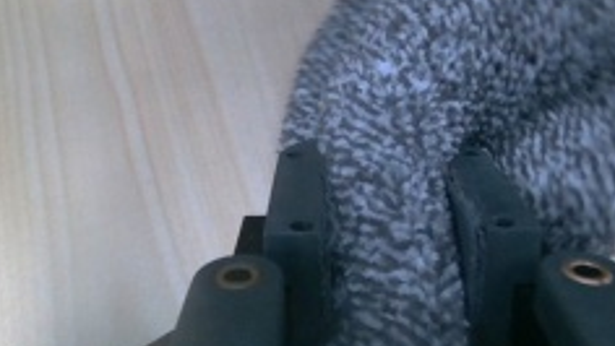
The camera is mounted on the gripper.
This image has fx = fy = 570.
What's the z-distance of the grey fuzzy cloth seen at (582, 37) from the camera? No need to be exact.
9 cm
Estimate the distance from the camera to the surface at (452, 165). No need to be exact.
9 cm
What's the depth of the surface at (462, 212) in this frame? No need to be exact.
8 cm
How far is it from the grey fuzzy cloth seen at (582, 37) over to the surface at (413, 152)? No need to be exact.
3 cm
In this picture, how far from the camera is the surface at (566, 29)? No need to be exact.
9 cm
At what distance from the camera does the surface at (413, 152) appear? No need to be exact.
9 cm
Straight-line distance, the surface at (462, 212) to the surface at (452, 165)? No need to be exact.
1 cm
